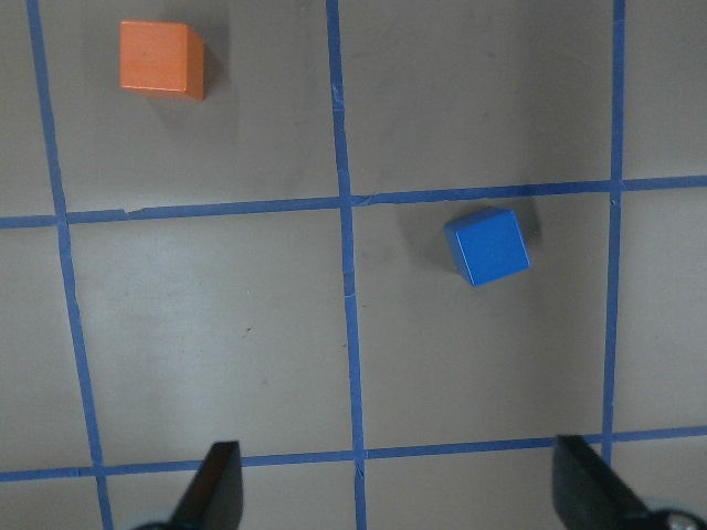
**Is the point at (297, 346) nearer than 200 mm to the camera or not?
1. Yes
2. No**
2. No

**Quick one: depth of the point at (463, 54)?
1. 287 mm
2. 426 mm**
2. 426 mm

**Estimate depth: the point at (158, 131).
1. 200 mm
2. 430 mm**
2. 430 mm

